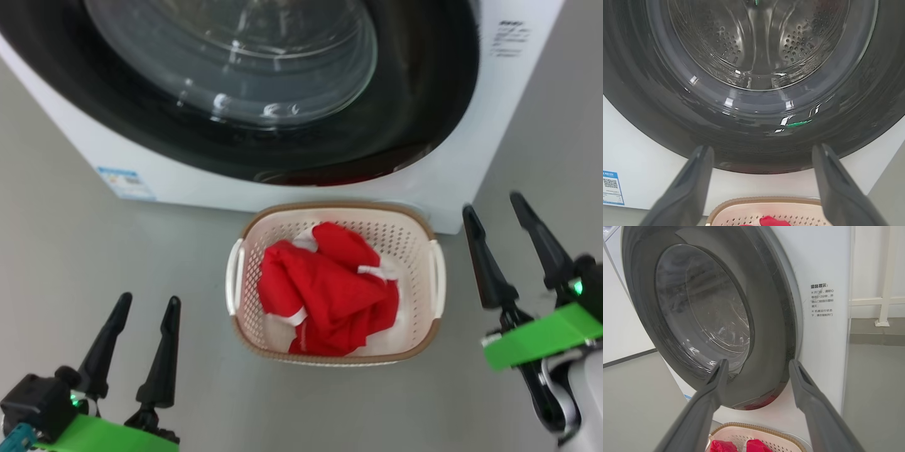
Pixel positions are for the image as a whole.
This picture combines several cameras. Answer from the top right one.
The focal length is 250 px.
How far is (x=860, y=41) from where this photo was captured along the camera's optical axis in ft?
1.182

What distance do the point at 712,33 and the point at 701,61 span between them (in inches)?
1.91

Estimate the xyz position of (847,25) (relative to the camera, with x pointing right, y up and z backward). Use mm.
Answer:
(135, 127, -355)

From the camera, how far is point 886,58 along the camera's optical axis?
330 mm

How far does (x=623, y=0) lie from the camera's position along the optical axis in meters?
0.320

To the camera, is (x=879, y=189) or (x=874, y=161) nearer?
(x=874, y=161)

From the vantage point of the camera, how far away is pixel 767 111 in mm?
422

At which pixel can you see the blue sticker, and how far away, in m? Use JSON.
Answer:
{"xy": [603, 186], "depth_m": 0.525}

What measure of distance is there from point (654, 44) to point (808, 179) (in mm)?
370

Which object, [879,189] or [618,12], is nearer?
[618,12]

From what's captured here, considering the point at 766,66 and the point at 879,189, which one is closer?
the point at 766,66

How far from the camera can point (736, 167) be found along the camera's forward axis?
1.429 feet

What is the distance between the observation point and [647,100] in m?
0.377

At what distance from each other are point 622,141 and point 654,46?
0.648ft

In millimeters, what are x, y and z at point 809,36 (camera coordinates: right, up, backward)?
(85, 117, -382)

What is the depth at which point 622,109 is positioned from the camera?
0.382 m

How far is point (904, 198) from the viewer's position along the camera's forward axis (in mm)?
764

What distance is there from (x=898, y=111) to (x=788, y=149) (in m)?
0.176

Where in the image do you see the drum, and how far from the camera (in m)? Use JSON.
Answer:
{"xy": [763, 34], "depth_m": 0.389}
